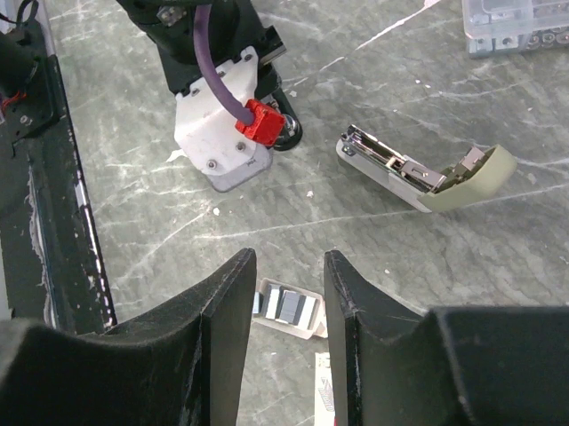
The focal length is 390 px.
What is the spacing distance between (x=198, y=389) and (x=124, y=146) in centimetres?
42.5

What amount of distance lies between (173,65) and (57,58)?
14.94 inches

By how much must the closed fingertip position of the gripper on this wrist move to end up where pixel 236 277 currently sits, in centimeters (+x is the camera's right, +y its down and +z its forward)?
(-1.6, 0.1, -3.5)

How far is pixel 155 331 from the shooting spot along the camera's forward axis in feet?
0.24

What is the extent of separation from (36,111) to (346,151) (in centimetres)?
40.9

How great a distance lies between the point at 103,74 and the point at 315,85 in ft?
0.94

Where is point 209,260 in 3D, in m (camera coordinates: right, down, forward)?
(-0.070, 0.045, 0.368)

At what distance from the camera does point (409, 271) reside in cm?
30.6

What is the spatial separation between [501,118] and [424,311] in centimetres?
17.6

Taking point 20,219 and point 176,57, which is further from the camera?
point 20,219

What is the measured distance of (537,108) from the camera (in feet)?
1.01

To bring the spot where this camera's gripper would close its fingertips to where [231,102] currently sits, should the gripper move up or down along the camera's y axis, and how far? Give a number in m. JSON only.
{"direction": "up", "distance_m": 0.072}

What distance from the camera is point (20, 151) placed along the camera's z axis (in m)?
0.50

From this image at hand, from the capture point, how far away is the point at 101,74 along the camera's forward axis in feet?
1.64

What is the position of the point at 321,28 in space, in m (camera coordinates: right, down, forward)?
(0.040, -0.196, 0.407)

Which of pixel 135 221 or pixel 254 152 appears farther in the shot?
pixel 135 221

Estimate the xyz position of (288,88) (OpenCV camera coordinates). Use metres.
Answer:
(0.005, -0.129, 0.398)

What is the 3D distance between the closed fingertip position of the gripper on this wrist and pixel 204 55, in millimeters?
112

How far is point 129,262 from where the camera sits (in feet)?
1.30

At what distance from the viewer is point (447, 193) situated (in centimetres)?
24.3

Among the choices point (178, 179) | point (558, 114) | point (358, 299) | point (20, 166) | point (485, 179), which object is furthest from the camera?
point (20, 166)

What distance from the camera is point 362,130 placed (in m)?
0.36

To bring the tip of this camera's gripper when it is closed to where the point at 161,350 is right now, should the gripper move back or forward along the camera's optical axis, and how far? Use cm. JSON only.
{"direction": "back", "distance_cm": 9.4}

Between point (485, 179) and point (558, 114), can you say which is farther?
point (558, 114)

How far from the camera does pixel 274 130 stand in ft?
0.68

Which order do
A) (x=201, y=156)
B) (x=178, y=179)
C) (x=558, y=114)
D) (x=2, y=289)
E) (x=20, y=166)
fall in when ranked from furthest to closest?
(x=20, y=166) → (x=2, y=289) → (x=178, y=179) → (x=558, y=114) → (x=201, y=156)

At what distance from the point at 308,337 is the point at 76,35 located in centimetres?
51.7
